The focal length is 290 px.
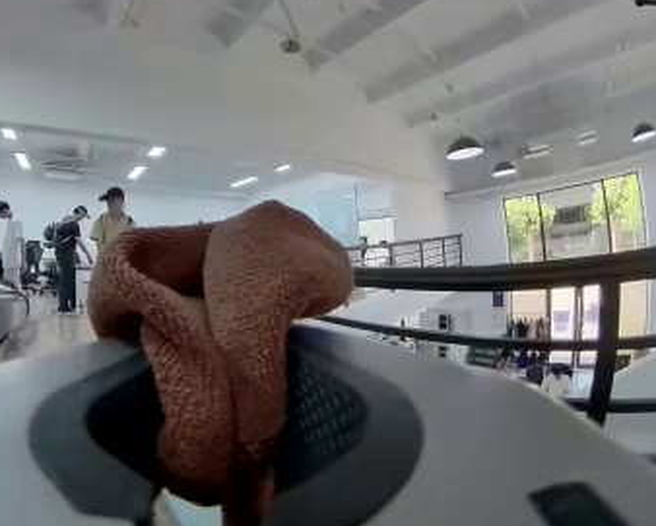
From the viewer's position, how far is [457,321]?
300.87 inches

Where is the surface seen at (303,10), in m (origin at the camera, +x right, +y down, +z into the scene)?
(-0.091, -2.759, 2.552)

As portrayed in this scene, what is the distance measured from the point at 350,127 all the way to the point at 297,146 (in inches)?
45.96

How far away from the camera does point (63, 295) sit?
3.603 metres

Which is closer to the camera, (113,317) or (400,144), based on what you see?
(113,317)

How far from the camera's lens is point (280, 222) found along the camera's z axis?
0.103 metres

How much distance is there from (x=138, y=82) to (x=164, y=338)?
3.266m

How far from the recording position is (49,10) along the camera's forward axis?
1.302 m

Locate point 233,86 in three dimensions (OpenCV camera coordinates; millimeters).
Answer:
(-1028, -2067, 2926)

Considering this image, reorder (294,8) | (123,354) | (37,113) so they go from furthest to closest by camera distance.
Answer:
(294,8)
(37,113)
(123,354)

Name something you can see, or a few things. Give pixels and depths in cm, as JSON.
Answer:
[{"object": "rust-red cloth", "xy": [216, 274], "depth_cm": 9.1}]

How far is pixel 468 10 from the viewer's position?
272.2 cm

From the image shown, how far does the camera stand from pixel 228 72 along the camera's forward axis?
284.8 cm

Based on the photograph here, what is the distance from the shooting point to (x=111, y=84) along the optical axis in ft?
6.410

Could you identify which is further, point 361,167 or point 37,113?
point 361,167

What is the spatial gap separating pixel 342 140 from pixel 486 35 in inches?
97.79

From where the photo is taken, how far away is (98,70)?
71.97 inches

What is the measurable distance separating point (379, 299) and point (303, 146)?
297.2cm
